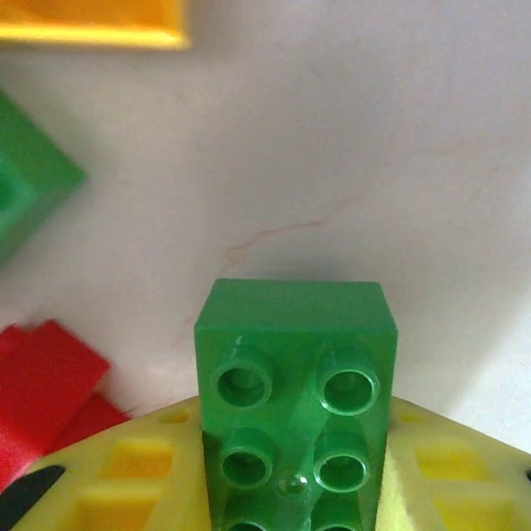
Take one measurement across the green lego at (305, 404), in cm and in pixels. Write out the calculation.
True size ≈ 3.1 cm
Endpoints: (201, 404), (388, 404)
Size in the image = 388 - 201 = 187 px
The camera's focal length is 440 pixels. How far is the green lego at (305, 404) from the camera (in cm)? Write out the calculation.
Distance = focal length · true size / size in the image = 440 · 3.1 / 187 = 7.3 cm
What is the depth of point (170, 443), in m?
0.071
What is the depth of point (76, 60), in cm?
8.5
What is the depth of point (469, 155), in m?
0.088
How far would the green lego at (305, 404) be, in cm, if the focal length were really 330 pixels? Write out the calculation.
Distance = focal length · true size / size in the image = 330 · 3.1 / 187 = 5.5 cm
